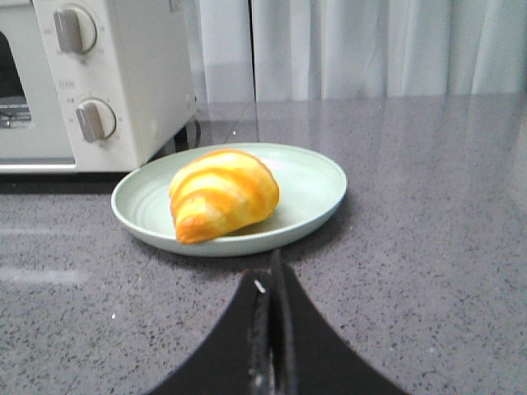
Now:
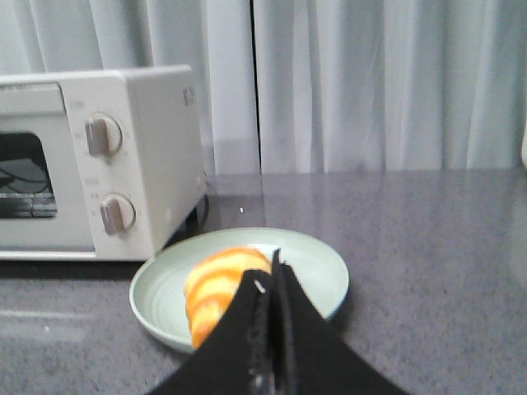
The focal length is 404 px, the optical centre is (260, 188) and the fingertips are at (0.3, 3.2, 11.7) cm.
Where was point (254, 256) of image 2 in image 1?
[245, 156]
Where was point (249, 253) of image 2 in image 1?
[241, 153]
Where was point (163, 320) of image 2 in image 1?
[148, 222]
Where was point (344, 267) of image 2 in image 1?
[342, 174]
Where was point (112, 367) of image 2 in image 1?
[93, 268]
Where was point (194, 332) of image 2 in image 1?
[178, 226]
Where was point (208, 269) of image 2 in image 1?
[195, 168]
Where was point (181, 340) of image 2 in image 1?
[165, 236]
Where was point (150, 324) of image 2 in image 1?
[132, 224]
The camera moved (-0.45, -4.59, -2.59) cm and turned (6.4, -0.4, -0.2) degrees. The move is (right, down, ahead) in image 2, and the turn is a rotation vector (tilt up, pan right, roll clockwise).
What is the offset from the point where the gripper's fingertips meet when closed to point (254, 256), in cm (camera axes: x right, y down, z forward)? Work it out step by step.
Same point in image 1: (245, 156)
Lens distortion: small
Without the rotation = (245, 156) rotated by (-6.4, 0.4, 0.2) degrees = (248, 201)
Shift in y = 201 - 256 = -55 px
Pixels from centre = 201 - 188 = 13 px
Depth = (focal length · move down - pixels from centre · move ahead) / shift = (404 · (-4.59) - 13 · (-2.59)) / (-55) = (-1854.36 - (-33.67)) / (-55) = -1820.69 / (-55) = 33.1 cm
Right of the camera = (x - centre x) · depth / focal length = (254 - 260) · 33.1 / 404 = -0.5 cm
Down from the camera = (y - centre y) · depth / focal length = (256 - 188) · 33.1 / 404 = 5.6 cm
Offset = (right, down, depth) - fingertips = (-0.5, 5.6, 33.1) - (0.3, 3.2, 11.7) = (-0.8, 2.4, 21.4) cm
Between the fingers? no
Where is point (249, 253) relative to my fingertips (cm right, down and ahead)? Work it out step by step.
Same point in image 1: (241, 153)
Lens distortion: small
Without the rotation = (241, 153) rotated by (-6.4, 0.4, 0.2) degrees = (244, 198)
Shift in y = 198 - 253 = -55 px
Pixels from centre = 198 - 188 = 10 px
Depth = (focal length · move down - pixels from centre · move ahead) / shift = (404 · (-4.59) - 10 · (-2.59)) / (-55) = (-1854.36 - (-25.9)) / (-55) = -1828.46 / (-55) = 33.2 cm
Right of the camera = (x - centre x) · depth / focal length = (249 - 260) · 33.2 / 404 = -0.9 cm
Down from the camera = (y - centre y) · depth / focal length = (253 - 188) · 33.2 / 404 = 5.3 cm
Offset = (right, down, depth) - fingertips = (-0.9, 5.3, 33.2) - (0.3, 3.2, 11.7) = (-1.2, 2.1, 21.5) cm
Between the fingers? no
